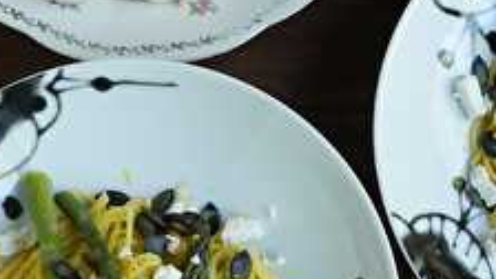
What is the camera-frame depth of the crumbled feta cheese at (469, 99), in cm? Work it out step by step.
Edges: (461, 75), (476, 117)
True size across the view: about 2.2 cm
Size in pixels = sqrt((476 - 461)^2 + (117 - 75)^2) = 45 px
Focal length: about 820 px
Distance = focal length * true size / size in pixels = 820 * 2.2 / 45 = 40.1 cm
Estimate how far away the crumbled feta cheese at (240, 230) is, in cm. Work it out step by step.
Edges: (222, 229), (265, 231)
True size across the view: about 2.1 cm
Size in pixels = sqrt((265 - 222)^2 + (231 - 229)^2) = 43 px
Distance = focal length * true size / size in pixels = 820 * 2.1 / 43 = 40.0 cm
